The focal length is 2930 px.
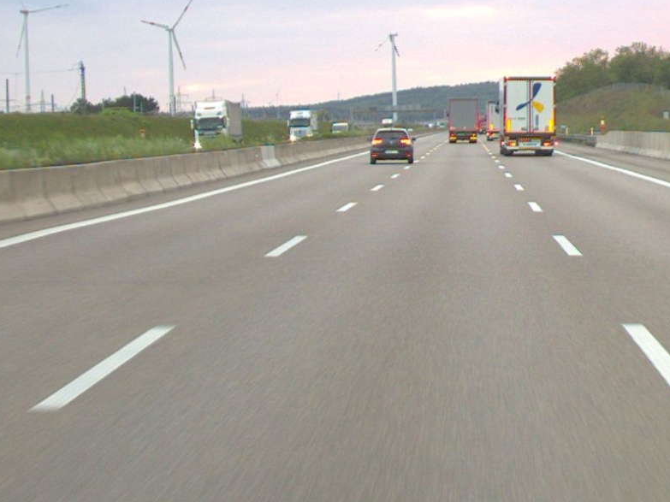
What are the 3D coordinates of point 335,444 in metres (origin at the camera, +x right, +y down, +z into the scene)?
(0.00, 0.99, 15.20)

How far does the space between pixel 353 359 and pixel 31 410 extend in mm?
3852

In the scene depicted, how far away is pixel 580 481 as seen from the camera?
13.7 metres

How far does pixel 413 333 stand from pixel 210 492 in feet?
34.8

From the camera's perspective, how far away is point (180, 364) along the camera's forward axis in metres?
20.5

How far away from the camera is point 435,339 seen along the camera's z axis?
22.7 meters

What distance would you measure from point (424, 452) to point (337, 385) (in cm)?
397

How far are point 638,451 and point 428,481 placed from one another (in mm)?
1578

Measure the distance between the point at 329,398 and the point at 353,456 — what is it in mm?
3263

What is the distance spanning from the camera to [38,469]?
14106 millimetres

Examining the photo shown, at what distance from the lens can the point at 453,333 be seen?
23559 millimetres

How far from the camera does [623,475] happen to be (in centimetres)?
1368

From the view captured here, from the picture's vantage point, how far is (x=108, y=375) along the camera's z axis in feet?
64.3

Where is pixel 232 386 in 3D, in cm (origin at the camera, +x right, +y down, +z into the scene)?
(-65, 85, 1869)

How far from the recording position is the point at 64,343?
22.7 meters

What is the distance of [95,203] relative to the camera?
175 ft

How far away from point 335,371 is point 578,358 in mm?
1955

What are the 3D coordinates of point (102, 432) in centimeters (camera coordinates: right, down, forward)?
(-123, 96, 1571)
